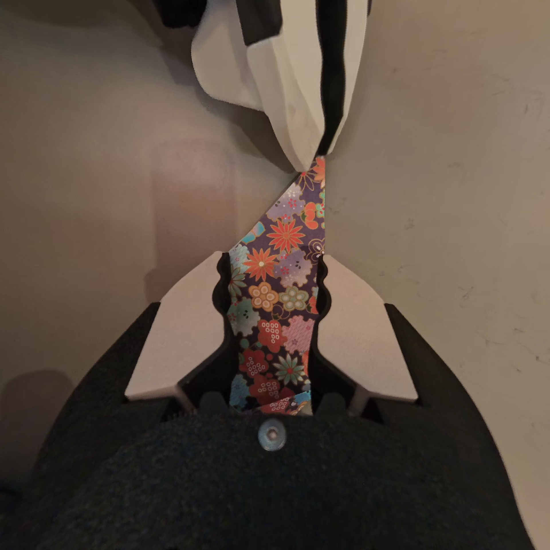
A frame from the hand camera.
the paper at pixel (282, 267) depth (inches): 6
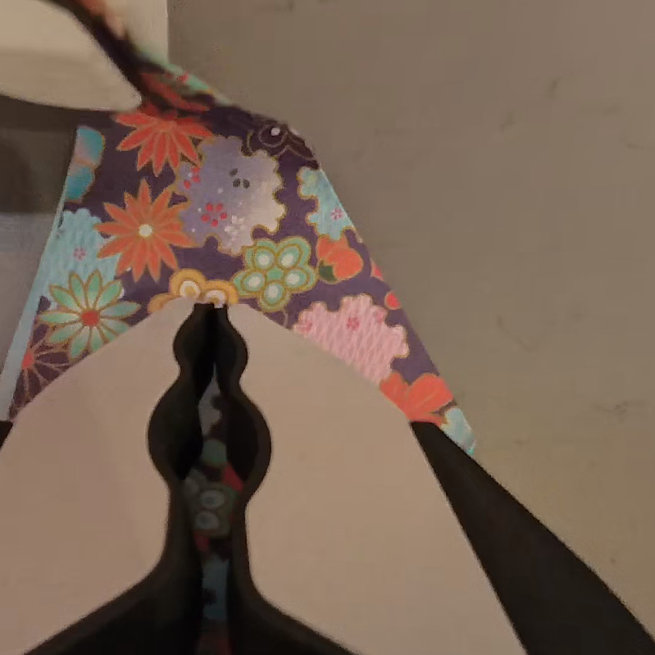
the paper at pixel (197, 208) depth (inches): 6
